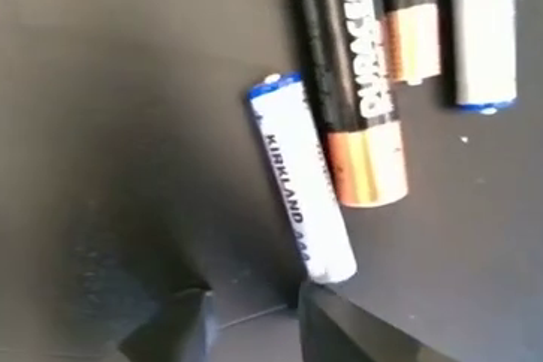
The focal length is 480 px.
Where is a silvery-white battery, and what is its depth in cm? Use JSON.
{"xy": [275, 96], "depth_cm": 9.2}
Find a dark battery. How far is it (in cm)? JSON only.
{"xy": [422, 51], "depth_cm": 9.5}
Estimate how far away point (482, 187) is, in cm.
11.9
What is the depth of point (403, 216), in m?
0.117
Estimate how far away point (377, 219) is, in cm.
11.6
